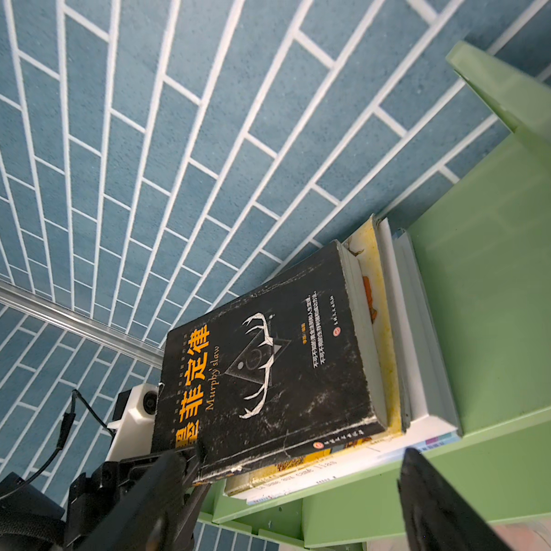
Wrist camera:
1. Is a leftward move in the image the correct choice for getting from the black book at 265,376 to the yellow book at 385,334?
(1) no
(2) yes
(1) no
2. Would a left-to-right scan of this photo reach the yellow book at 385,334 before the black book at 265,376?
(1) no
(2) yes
(1) no
